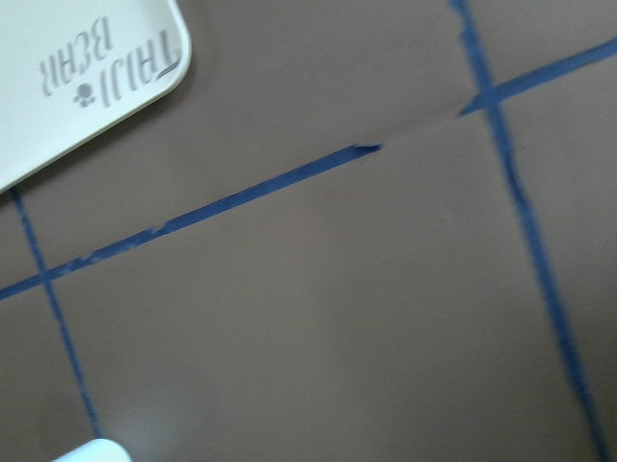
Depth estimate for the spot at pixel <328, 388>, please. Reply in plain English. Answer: In camera coordinates, the spot at pixel <328, 388> has a depth of 34.1cm.
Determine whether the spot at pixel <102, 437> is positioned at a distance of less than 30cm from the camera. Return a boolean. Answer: false
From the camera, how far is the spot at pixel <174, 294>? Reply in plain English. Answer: From the viewpoint of this photo, the spot at pixel <174, 294> is 37.0cm away.
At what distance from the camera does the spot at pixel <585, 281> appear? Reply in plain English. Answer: By my estimate, the spot at pixel <585, 281> is 28.4cm from the camera.
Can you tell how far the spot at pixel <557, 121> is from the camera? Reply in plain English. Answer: From the lens, the spot at pixel <557, 121> is about 27.9cm away.
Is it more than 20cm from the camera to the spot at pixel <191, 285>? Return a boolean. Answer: true
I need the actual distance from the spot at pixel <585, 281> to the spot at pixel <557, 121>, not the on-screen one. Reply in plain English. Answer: Measured point to point, the spot at pixel <585, 281> and the spot at pixel <557, 121> are 10.3cm apart.
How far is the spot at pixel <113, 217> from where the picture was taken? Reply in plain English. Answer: Relative to the camera, the spot at pixel <113, 217> sits at a depth of 37.8cm.
